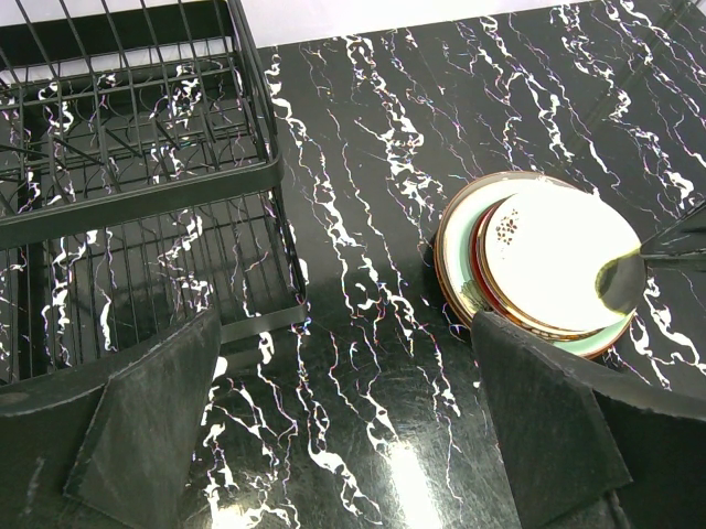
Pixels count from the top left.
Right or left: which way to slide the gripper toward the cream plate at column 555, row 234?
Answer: Right, as far as I can tell.
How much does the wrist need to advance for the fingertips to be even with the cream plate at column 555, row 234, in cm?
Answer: The cream plate at column 555, row 234: 21.5 centimetres.
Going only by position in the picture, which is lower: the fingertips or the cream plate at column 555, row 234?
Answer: In the picture, the fingertips appear lower than the cream plate at column 555, row 234.
